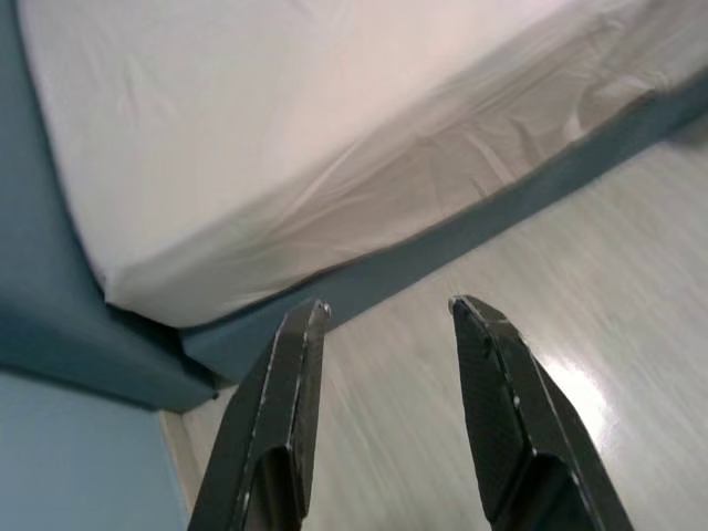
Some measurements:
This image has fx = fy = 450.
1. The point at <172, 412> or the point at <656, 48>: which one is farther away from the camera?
the point at <172, 412>
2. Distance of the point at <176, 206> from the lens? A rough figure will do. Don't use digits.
fifty-three centimetres
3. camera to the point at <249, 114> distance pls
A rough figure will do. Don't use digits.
fifty-six centimetres
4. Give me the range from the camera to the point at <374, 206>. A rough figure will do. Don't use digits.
sixty centimetres
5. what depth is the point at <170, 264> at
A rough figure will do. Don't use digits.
fifty-three centimetres
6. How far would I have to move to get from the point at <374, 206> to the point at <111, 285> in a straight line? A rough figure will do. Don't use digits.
thirty-four centimetres
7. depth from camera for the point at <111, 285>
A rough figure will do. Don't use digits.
fifty-four centimetres
